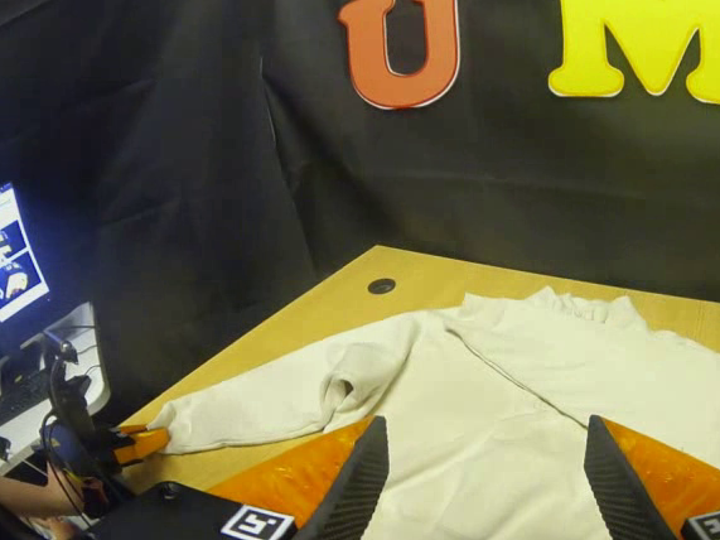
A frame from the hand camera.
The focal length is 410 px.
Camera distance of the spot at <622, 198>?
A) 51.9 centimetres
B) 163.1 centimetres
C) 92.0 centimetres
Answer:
A
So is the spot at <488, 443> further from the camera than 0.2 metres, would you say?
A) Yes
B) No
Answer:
A
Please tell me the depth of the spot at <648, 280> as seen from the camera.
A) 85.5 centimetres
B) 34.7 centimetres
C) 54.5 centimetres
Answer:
C
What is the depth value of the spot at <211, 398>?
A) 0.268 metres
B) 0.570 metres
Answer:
B
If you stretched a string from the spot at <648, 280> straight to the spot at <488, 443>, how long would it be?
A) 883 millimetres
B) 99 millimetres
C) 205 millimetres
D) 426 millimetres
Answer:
D
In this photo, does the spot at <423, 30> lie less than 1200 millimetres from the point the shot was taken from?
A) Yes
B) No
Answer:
A
